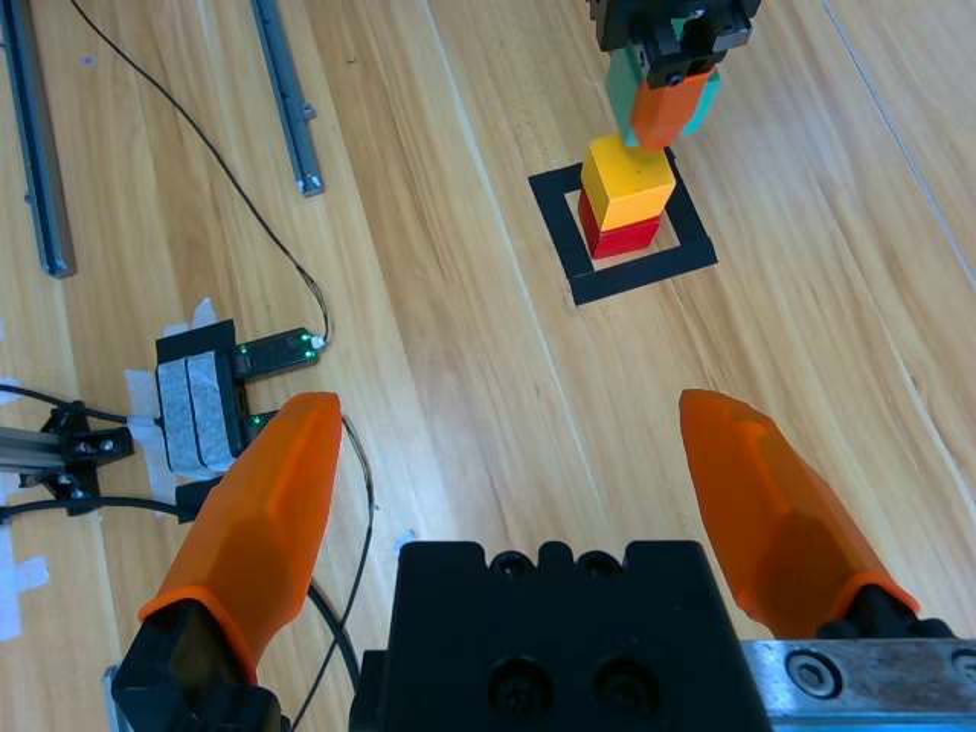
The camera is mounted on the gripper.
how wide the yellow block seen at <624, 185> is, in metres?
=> 0.049
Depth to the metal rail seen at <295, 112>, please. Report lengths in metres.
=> 0.431
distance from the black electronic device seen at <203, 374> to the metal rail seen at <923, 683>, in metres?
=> 0.396
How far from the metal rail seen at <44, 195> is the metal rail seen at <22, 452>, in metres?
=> 0.199
